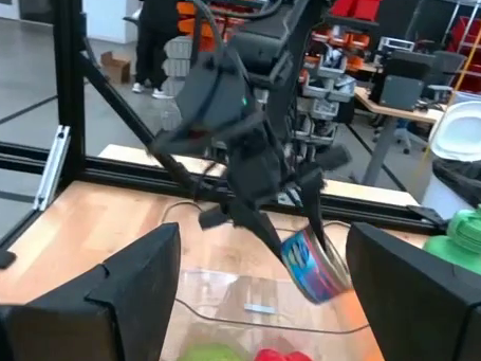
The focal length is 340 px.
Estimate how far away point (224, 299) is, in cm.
44.9
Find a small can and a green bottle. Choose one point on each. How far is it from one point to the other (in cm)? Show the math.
Small can: at (317, 268), depth ≈ 35.8 cm
Green bottle: at (475, 232), depth ≈ 35.0 cm
Gap across the image ≈ 16.7 cm
Depth gap = 35.8 − 35.0 = 0.8 cm
Distance = √(gap across the image² + depth gap²) = √(16.7² + 0.8²) = 16.7 cm
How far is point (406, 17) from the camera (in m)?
4.30
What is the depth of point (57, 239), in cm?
50.0
